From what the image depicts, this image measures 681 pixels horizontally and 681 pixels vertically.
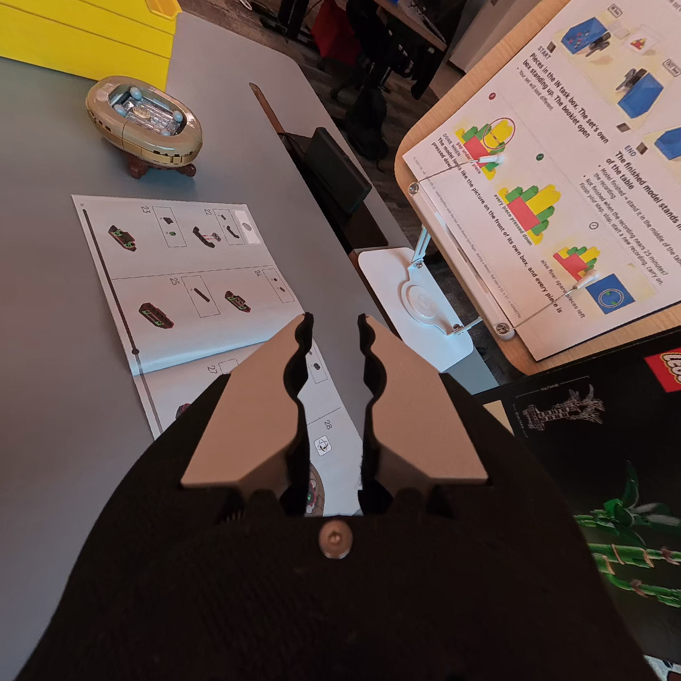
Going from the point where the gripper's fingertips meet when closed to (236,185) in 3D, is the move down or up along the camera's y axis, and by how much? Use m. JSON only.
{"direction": "up", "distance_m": 0.198}

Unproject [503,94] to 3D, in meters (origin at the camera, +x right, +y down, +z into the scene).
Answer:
(0.170, -0.256, 0.298)

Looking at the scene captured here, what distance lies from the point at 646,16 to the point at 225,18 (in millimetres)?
2897

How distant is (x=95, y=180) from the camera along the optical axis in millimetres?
292

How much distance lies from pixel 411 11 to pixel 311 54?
1120mm

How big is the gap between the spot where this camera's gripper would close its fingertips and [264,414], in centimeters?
8.3

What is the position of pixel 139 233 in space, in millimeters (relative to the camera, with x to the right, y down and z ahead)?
(-204, -109, 291)

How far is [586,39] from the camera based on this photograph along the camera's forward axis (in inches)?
10.24

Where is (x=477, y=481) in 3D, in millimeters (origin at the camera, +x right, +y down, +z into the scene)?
(30, 31, 63)

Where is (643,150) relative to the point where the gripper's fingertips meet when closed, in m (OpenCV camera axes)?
(0.263, -0.151, 0.094)

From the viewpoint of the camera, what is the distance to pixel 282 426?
76 mm

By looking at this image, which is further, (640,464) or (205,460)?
(640,464)

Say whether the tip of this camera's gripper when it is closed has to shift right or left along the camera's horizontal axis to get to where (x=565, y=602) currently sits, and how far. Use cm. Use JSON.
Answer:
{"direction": "right", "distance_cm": 3.8}

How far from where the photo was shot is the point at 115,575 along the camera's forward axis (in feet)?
0.161

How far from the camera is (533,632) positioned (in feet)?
0.132

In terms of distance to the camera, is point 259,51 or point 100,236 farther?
point 259,51

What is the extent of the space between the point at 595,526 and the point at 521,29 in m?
0.456

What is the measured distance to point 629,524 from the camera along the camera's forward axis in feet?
0.649

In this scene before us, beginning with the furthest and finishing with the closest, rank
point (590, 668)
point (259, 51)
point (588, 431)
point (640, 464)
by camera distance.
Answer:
point (259, 51)
point (588, 431)
point (640, 464)
point (590, 668)

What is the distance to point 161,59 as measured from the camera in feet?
1.150

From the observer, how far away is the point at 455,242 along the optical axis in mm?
328

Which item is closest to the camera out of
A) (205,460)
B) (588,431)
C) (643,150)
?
(205,460)

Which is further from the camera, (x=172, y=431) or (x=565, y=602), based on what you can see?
(x=172, y=431)

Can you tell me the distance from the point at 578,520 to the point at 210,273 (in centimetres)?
39.8

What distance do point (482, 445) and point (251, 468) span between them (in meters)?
0.056

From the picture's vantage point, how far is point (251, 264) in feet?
1.130

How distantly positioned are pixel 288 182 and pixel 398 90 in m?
4.037
